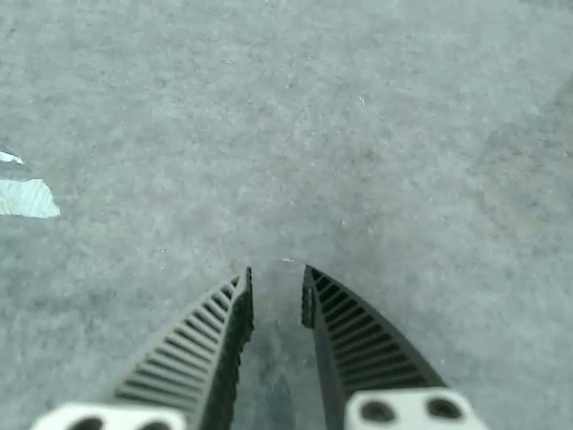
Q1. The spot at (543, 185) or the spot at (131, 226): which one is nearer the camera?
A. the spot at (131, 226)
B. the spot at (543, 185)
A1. A

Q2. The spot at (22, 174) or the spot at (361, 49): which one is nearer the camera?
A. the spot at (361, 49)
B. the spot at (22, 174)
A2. B

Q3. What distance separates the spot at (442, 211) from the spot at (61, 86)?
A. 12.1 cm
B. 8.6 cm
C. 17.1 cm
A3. C

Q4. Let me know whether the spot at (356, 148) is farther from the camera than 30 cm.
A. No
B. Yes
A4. A

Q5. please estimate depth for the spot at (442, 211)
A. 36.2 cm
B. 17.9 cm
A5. B

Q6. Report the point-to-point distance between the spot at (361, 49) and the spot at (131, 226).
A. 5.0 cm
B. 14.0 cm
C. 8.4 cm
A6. B

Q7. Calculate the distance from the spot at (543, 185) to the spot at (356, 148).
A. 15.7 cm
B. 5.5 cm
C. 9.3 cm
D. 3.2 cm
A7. C

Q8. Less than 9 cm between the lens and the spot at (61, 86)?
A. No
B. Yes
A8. A

